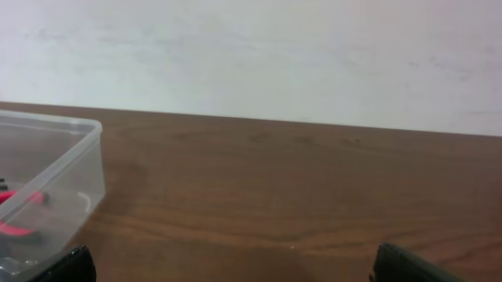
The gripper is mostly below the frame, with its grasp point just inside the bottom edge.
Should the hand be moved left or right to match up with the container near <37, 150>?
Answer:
Left
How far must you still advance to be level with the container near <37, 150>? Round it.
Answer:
~27 cm
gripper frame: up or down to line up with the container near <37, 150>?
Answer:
Down
